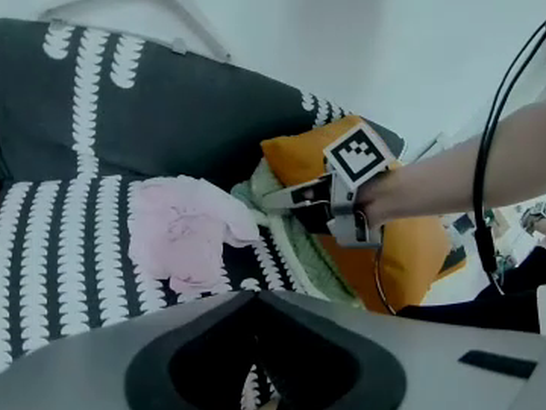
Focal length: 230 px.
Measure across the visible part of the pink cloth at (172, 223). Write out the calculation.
Physical size ≈ 22.6 cm
Edges: (135, 199), (222, 255)
Apparent size = √((222 - 135)² + (255 - 199)²) = 103 px
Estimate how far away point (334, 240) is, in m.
0.470
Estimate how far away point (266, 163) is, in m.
0.572
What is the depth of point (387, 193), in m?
0.259
